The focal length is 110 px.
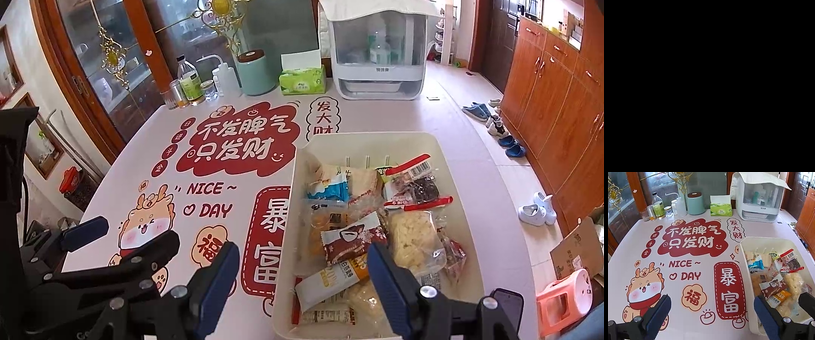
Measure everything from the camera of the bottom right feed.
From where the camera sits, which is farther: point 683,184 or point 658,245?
point 683,184

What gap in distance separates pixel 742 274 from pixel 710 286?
115 mm

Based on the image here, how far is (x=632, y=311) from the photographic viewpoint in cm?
28.0

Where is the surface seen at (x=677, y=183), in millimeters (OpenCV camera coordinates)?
(-220, -488, 592)

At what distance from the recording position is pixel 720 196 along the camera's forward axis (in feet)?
2.01

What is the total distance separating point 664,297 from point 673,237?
1.553ft

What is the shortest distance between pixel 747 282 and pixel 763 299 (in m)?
0.20

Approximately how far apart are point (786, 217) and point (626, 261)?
304.3 cm

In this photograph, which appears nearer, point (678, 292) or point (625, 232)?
point (678, 292)

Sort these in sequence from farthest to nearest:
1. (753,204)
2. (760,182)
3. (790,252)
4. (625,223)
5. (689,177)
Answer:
(625,223), (689,177), (753,204), (760,182), (790,252)

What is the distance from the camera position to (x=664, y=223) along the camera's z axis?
24.98 inches

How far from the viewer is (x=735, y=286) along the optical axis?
1.124 feet

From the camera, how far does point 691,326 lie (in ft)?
0.86

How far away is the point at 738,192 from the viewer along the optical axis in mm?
537

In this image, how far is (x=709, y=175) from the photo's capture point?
568 mm

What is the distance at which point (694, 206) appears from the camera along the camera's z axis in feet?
2.03

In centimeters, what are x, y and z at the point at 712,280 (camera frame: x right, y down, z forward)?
(0.2, 8.3, 36.1)

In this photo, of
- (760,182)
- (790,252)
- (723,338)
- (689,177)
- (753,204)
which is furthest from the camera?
(689,177)

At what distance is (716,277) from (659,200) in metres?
0.63

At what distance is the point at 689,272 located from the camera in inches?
15.27

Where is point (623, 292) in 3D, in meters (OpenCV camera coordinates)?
(-0.372, 0.140, 0.329)

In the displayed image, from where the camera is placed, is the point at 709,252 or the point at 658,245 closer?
the point at 709,252

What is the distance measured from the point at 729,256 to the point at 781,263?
0.666 ft
